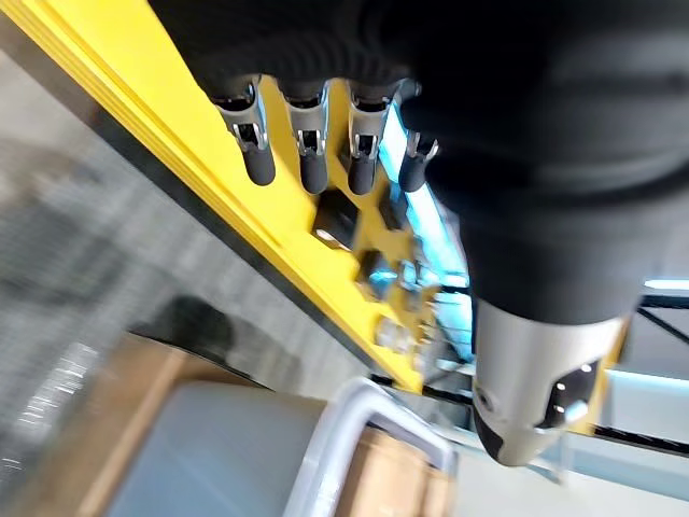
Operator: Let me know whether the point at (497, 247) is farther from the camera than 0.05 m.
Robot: yep
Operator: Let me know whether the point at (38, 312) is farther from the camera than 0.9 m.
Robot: nope
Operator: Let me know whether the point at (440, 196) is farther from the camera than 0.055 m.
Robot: yep
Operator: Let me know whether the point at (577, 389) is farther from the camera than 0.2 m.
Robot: nope
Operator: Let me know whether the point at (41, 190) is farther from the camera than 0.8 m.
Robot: nope
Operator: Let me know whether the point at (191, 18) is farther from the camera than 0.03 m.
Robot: yep
